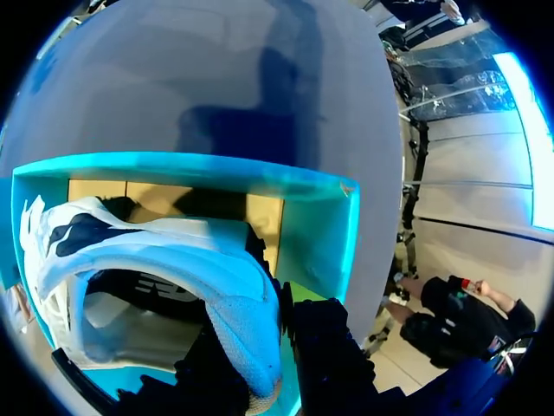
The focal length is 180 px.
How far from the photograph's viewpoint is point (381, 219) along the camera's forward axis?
0.925ft

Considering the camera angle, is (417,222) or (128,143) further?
(417,222)

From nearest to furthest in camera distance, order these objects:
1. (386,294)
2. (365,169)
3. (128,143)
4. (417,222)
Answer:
(128,143)
(365,169)
(417,222)
(386,294)

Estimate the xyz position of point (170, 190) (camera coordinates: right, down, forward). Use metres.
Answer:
(-0.128, -0.027, 0.197)

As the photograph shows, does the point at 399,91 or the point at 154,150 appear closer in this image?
the point at 154,150

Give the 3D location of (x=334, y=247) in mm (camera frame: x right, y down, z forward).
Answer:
(37, 22, 111)

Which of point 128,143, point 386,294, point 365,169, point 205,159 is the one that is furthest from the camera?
point 386,294

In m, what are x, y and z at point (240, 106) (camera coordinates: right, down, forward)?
(-0.047, -0.141, 0.211)

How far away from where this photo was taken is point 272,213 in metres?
0.230

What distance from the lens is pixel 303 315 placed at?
0.077m

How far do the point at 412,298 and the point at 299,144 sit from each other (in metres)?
2.029

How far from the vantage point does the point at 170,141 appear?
195 millimetres

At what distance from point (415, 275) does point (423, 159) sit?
3.676ft

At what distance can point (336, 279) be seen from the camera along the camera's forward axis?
106 millimetres

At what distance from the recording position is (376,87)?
0.264 metres

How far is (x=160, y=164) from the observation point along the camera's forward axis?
0.075 m

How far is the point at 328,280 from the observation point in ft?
0.372

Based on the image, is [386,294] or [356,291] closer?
[356,291]

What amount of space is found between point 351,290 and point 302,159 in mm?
233

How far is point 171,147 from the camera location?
196 mm

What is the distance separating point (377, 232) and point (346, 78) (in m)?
0.282

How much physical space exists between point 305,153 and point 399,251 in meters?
1.621

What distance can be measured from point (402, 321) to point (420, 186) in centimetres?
108.4
